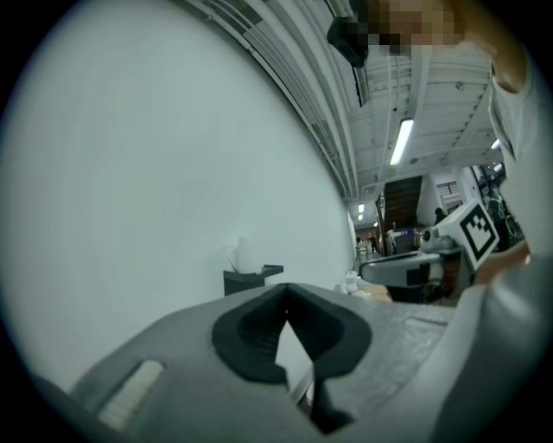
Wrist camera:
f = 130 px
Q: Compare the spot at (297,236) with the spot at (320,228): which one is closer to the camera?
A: The spot at (297,236) is the nearer one.
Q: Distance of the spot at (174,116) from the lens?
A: About 9.0 inches.
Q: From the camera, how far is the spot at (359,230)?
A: Roughly 207.7 inches.
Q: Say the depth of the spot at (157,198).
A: Its depth is about 8.1 inches.
